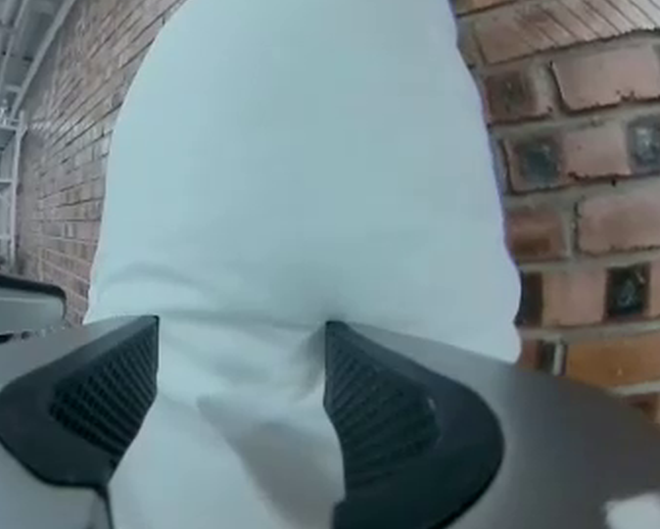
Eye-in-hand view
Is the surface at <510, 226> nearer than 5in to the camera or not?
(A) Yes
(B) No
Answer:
B
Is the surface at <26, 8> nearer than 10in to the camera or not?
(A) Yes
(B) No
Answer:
B
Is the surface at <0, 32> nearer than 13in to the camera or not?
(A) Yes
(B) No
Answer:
B
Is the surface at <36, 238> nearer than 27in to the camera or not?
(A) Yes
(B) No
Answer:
B
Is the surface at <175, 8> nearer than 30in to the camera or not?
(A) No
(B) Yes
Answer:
B
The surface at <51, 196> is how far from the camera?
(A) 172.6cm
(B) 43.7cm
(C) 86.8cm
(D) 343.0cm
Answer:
C
